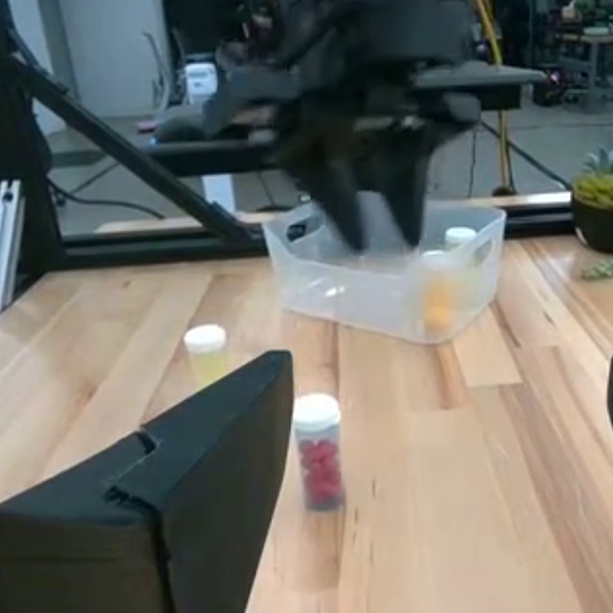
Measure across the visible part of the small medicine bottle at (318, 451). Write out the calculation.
Real size ~ 6.5 cm
Endpoints: (315, 394), (321, 508)
Apparent size = sqrt((321 - 315)**2 + (508 - 394)**2) = 114 px
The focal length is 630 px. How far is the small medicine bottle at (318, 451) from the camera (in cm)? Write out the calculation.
Depth = focal length * real size / apparent size = 630 * 6.5 / 114 = 35.9 cm
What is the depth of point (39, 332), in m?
0.576
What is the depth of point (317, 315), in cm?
57.6
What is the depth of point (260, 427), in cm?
8.6
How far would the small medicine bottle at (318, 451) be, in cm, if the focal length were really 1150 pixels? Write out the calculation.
Depth = focal length * real size / apparent size = 1150 * 6.5 / 114 = 65.6 cm
